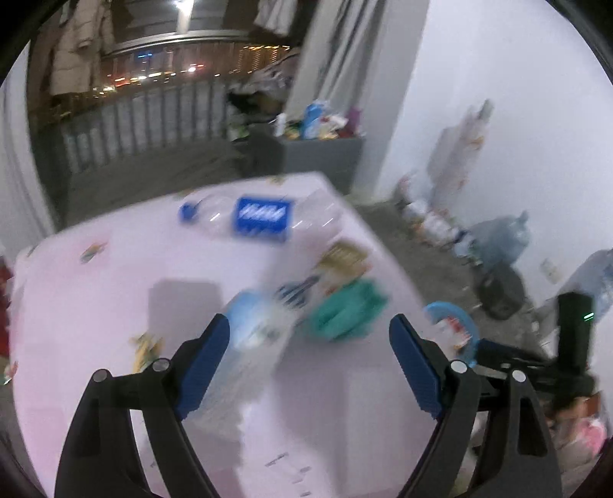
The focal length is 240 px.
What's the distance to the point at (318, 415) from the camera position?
202 millimetres

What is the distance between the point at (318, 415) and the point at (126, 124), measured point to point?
2409 millimetres

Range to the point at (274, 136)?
976 millimetres

